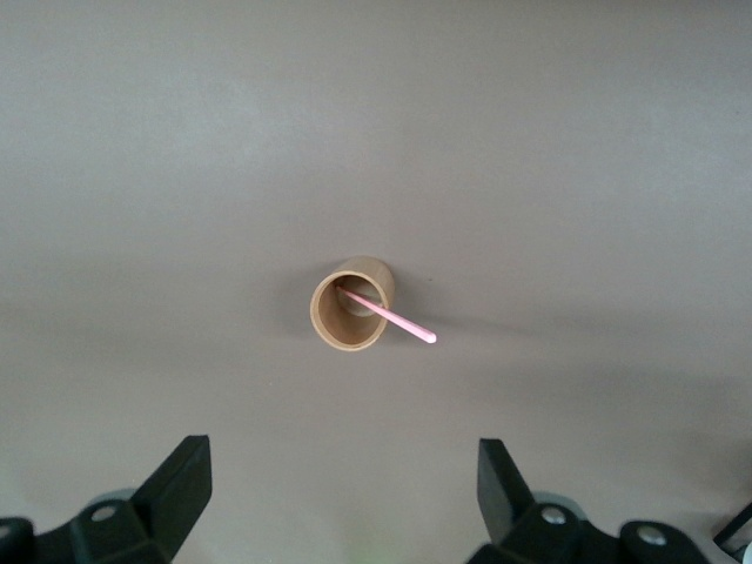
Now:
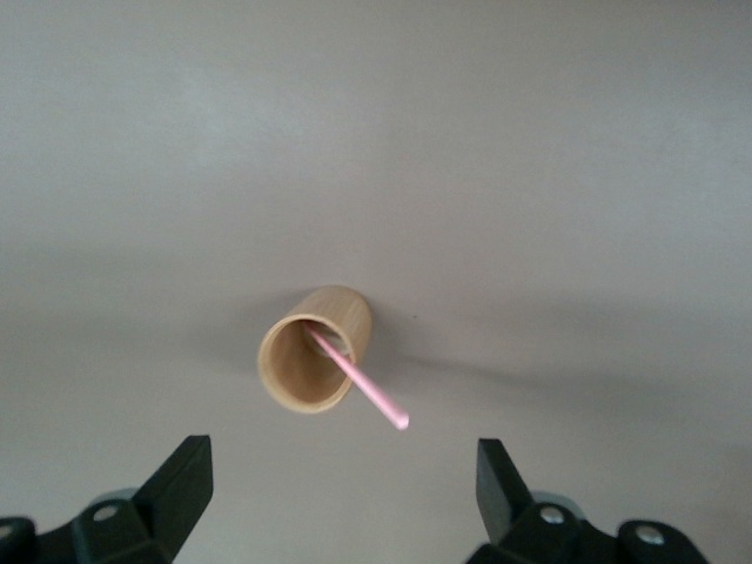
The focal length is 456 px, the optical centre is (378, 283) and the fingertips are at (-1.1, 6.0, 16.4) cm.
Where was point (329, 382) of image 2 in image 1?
[363, 331]
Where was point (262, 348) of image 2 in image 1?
[313, 299]
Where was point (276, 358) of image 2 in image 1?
[322, 311]
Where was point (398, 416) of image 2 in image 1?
[427, 334]
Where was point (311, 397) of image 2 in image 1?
[351, 341]
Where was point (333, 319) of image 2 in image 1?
[368, 274]
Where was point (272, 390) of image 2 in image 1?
[321, 333]
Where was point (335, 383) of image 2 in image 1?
[369, 331]
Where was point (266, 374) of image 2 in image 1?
[316, 321]
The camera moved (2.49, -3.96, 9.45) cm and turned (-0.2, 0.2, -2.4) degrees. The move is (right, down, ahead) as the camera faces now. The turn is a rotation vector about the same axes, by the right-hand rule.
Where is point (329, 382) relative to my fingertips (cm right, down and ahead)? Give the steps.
In image 1: (363, 331)
Lens distortion: small
Without the rotation = (363, 331) rotated by (0.2, -0.2, 2.4) degrees = (359, 329)
Parallax in y = 329 - 382 = -53 px
Pixels from centre = 329 - 283 = 46 px
Depth = (focal length * move down - pixels from centre * move ahead) / parallax = (456 * (-3.96) - 46 * 9.45) / (-53) = (-1805.76 - 434.7) / (-53) = -2240.46 / (-53) = 42.3 cm
Right of the camera = (x - centre x) * depth / focal length = (329 - 378) * 42.3 / 456 = -4.5 cm
Down from the camera = (y - centre y) * depth / focal length = (382 - 283) * 42.3 / 456 = 9.2 cm
From the fingertips = (right, down, depth) - fingertips = (-4.5, 9.2, 42.3) - (-1.1, 6.0, 16.4) = (-3.4, 3.2, 25.9) cm
Between the fingers? no
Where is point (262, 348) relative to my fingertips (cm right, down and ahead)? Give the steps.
In image 1: (313, 299)
Lens distortion: small
Without the rotation = (313, 299) rotated by (0.2, -0.2, 2.4) degrees = (311, 295)
Parallax in y = 295 - 348 = -53 px
Pixels from centre = 295 - 283 = 12 px
Depth = (focal length * move down - pixels from centre * move ahead) / parallax = (456 * (-3.96) - 12 * 9.45) / (-53) = (-1805.76 - 113.4) / (-53) = -1919.16 / (-53) = 36.2 cm
Right of the camera = (x - centre x) * depth / focal length = (262 - 378) * 36.2 / 456 = -9.2 cm
Down from the camera = (y - centre y) * depth / focal length = (348 - 283) * 36.2 / 456 = 5.2 cm
From the fingertips = (right, down, depth) - fingertips = (-9.2, 5.2, 36.2) - (-1.1, 6.0, 16.4) = (-8.1, -0.8, 19.8) cm
Between the fingers? no
